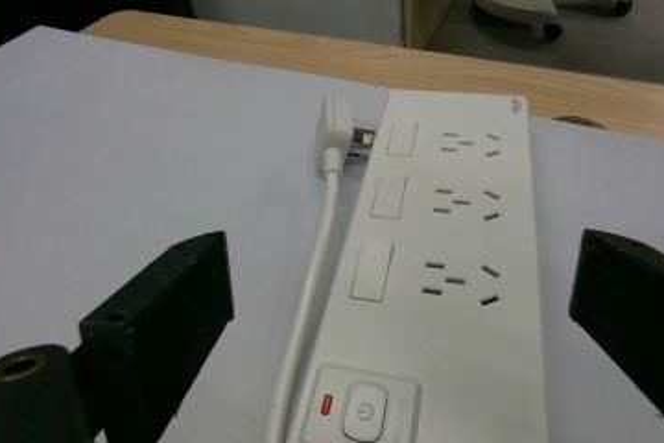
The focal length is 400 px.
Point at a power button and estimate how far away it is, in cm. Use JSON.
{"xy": [366, 408], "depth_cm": 13.8}
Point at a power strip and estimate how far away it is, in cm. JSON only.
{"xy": [423, 373], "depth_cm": 14.4}
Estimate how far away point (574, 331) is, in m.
0.174
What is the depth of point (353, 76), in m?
0.356
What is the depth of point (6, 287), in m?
0.216
